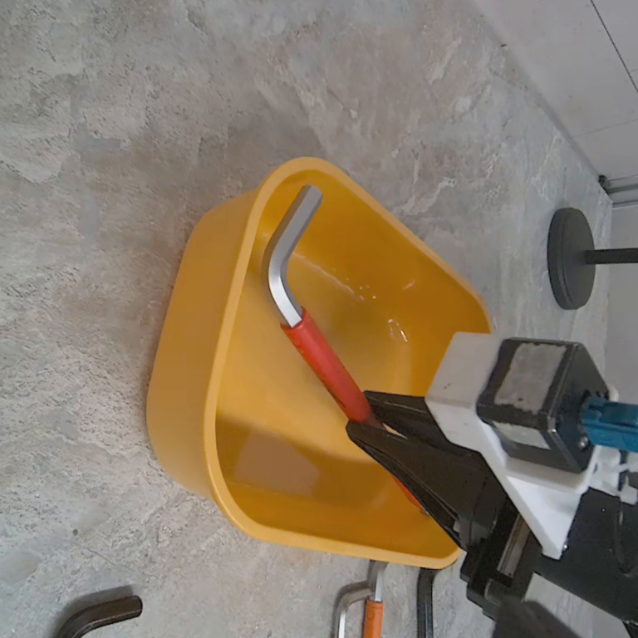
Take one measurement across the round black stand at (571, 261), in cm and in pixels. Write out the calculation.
Real size ≈ 10.9 cm
Edge pixels: (571, 208), (571, 309)
Size in the image = 309 − 208 = 101 px
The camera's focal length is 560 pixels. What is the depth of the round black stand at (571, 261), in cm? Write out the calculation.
Depth = focal length × real size ÷ size in the image = 560 × 10.9 ÷ 101 = 60.4 cm
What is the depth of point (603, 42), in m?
0.555
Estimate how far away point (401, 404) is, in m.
0.303
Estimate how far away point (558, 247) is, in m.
0.617
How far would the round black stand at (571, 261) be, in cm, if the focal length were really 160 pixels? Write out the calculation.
Depth = focal length × real size ÷ size in the image = 160 × 10.9 ÷ 101 = 17.3 cm
